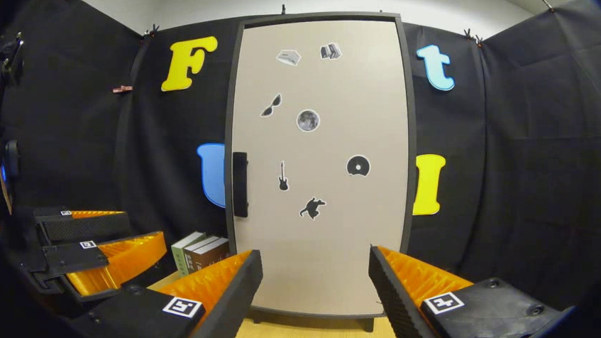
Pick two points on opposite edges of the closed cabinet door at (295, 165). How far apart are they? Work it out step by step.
True size ≈ 35.5 cm
Edge pixels: (230, 165), (414, 165)
Size in pixels = 414 - 230 = 184 px
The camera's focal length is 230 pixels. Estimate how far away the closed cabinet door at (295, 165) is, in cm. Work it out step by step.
Distance = focal length · true size / size in pixels = 230 · 35.5 / 184 = 44.4 cm
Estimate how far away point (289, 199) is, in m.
0.440
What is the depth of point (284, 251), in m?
0.437
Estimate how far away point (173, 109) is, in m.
0.930
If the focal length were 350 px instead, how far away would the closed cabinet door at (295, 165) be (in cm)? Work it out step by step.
Distance = focal length · true size / size in pixels = 350 · 35.5 / 184 = 67.5 cm
